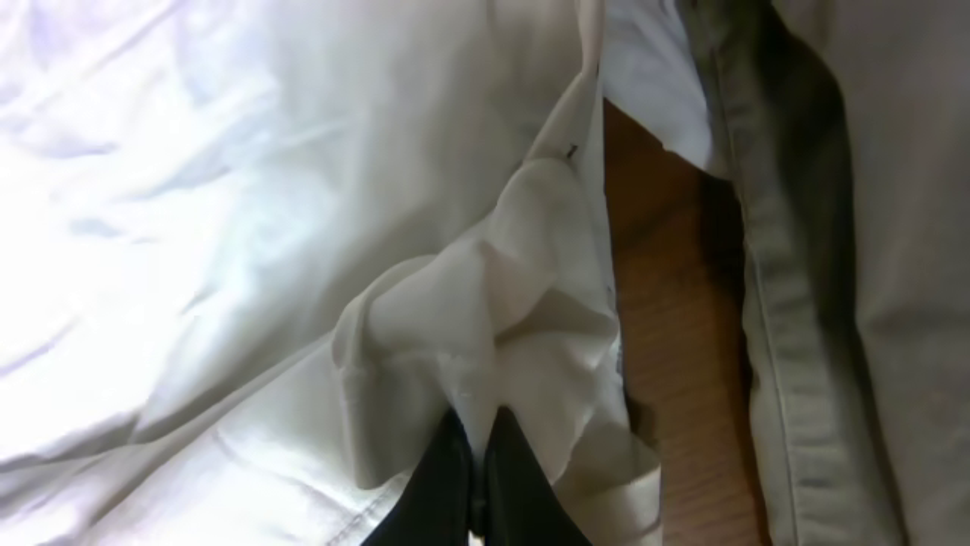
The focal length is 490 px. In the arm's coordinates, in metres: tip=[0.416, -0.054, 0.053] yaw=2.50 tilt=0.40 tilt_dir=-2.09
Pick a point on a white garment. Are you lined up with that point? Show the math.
White garment: pixel (300, 247)
Spot straight below the gripper: (491, 373)
Gap right in the image ≈ -0.061 m
Gap up in the image ≈ 0.040 m
Image right, in the arm's axes = (cos(yaw), sin(yaw)) = (cos(2.50), sin(2.50)) = (-0.801, 0.598)
Image up, in the arm's axes = (-sin(yaw), cos(yaw)) = (-0.598, -0.801)
Move = gap right × image right + gap up × image up = -0.061 × (-0.801, 0.598) + 0.040 × (-0.598, -0.801) = (0.025, -0.069) m
New position = tip + move = (0.416, -0.054) + (0.025, -0.069) = (0.441, -0.123) m
Length of the move = √(0.025² + (-0.069)²) = 0.073 m
Lined up (within 0.02 m)? 0.073 ≥ 0.02, so no
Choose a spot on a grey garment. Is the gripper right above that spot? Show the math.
Grey garment: pixel (851, 173)
Spot straight below the gripper: (491, 373)
Gap right in the image ≈ 0.072 m
Gap up in the image ≈ 0.054 m
Image right, in the arm's axes = (cos(yaw), sin(yaw)) = (cos(2.50), sin(2.50)) = (-0.801, 0.598)
Image up, in the arm's axes = (-sin(yaw), cos(yaw)) = (-0.598, -0.801)
Move = gap right × image right + gap up × image up = 0.072 × (-0.801, 0.598) + 0.054 × (-0.598, -0.801) = (-0.090, 0.000) m
New position = tip + move = (0.416, -0.054) + (-0.090, 0.000) = (0.326, -0.054) m
Length of the move = √((-0.090)² + 0.000²) = 0.090 m
Lined up (within 0.02 m)? 0.090 ≥ 0.02, so no
